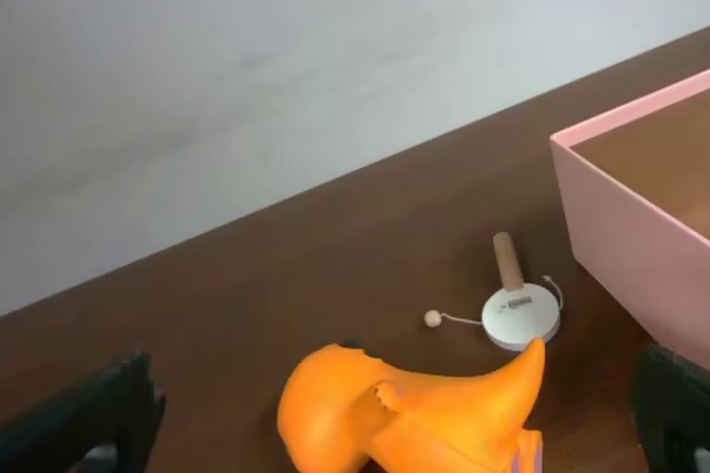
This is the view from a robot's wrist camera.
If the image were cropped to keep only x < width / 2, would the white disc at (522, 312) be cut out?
Yes

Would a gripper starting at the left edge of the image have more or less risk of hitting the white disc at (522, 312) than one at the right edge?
Less

